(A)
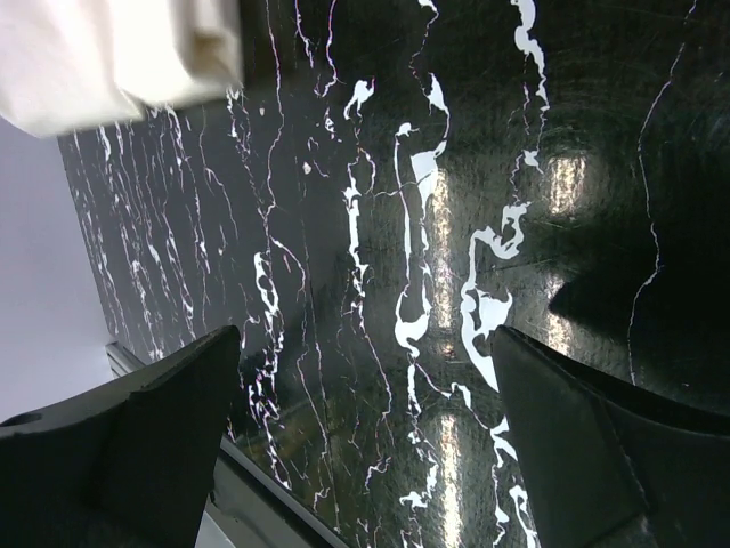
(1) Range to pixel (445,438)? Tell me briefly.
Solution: It's 0.214 m away.
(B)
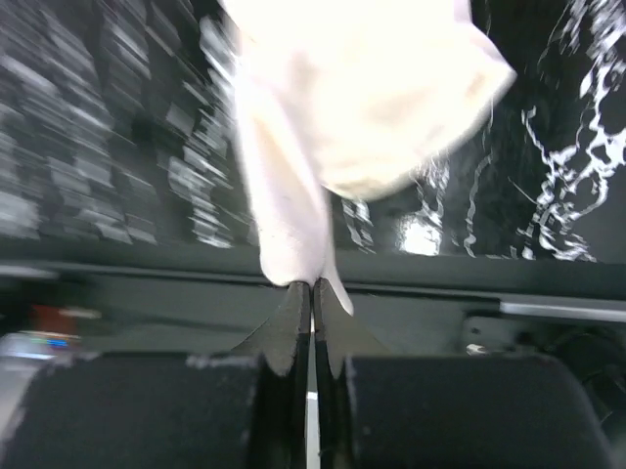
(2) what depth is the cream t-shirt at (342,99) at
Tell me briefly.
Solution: 0.284 m from the camera.
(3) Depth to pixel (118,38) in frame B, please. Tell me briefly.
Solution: I'd say 0.372 m.
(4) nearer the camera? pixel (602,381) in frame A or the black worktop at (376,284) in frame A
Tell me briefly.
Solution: Pretty sure it's pixel (602,381) in frame A.
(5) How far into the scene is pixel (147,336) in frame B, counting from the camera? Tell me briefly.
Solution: 0.457 m, roughly.
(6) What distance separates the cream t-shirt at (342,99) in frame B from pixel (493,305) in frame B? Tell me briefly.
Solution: Close to 0.229 m.
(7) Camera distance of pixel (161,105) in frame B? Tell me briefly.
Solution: Approximately 0.379 m.
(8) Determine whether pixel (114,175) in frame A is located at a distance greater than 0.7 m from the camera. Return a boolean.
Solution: False
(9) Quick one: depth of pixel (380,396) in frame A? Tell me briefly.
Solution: The camera is 0.242 m from pixel (380,396) in frame A.
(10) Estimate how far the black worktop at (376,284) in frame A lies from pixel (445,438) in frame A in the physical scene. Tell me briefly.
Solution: The distance is about 0.081 m.
